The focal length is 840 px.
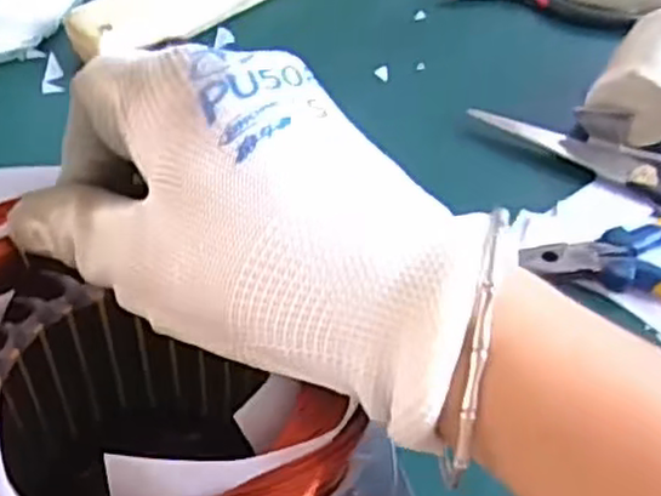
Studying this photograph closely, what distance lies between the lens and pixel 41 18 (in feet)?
1.62

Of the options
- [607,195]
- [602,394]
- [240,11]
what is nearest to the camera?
[602,394]

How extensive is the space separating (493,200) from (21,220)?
29.4cm

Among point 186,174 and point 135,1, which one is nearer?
point 186,174

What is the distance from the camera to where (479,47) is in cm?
55.2

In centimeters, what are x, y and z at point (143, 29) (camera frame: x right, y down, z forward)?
(-11.6, -13.4, 50.6)

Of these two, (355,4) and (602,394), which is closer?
(602,394)

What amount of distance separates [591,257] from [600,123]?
0.10 metres

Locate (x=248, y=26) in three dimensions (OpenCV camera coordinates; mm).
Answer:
(-55, -143, 541)

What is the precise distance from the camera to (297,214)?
183 millimetres

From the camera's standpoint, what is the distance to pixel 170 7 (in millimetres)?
524

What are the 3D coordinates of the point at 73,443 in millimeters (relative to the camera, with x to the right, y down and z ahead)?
(-97, 73, 304)

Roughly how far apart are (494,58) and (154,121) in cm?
38.3

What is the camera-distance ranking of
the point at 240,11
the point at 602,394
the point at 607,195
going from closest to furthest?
the point at 602,394
the point at 607,195
the point at 240,11

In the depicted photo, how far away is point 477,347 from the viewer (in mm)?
175

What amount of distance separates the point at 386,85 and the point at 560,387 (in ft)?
1.22

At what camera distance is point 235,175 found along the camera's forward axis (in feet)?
0.61

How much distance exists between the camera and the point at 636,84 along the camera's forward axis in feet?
1.54

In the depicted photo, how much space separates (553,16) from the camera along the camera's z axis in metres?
0.57

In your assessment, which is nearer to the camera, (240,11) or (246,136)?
(246,136)

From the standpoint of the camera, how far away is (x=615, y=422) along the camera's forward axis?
173 mm

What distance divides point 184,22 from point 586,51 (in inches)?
9.61

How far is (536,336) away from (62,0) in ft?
1.36
